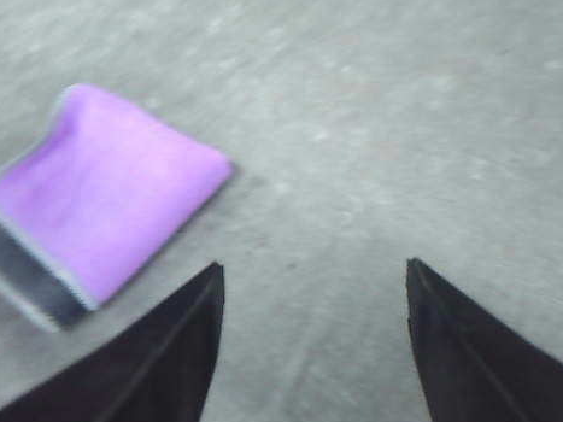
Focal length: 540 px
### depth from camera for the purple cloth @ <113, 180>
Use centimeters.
34 cm

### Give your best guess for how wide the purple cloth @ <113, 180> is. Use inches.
4 in

